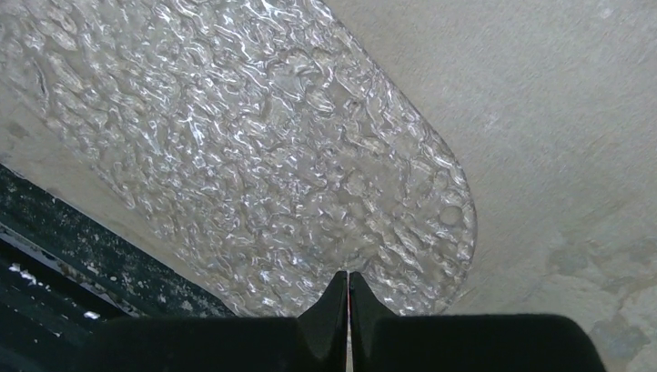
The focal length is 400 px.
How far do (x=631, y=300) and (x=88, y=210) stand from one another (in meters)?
0.238

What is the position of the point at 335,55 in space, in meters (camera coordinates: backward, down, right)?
(-0.149, -0.049, 0.003)

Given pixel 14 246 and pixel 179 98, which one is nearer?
pixel 179 98

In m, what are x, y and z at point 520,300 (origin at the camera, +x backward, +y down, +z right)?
(-0.165, 0.049, 0.082)

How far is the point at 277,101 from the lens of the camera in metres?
0.157

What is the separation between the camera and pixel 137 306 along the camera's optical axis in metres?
0.203

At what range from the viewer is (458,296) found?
0.551 ft

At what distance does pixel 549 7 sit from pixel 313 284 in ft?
0.470

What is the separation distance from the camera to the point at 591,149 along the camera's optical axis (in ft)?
0.475

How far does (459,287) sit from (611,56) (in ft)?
0.352

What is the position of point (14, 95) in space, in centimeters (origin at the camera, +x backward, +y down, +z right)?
(-17.2, -3.8, -13.1)

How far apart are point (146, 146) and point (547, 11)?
0.165 metres

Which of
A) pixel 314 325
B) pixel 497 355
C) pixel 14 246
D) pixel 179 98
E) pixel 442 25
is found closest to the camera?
pixel 497 355

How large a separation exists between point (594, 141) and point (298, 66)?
0.386 feet

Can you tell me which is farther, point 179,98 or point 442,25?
point 179,98

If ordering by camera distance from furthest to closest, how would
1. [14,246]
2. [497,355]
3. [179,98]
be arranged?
[14,246] > [179,98] > [497,355]

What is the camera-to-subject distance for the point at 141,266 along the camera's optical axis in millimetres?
196

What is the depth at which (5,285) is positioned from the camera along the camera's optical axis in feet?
0.640

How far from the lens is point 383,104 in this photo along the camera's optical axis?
15.1 cm

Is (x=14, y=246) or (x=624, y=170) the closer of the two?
(x=624, y=170)

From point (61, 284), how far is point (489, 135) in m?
0.207

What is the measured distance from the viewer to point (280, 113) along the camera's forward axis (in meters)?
0.158

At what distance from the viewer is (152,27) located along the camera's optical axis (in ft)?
0.512
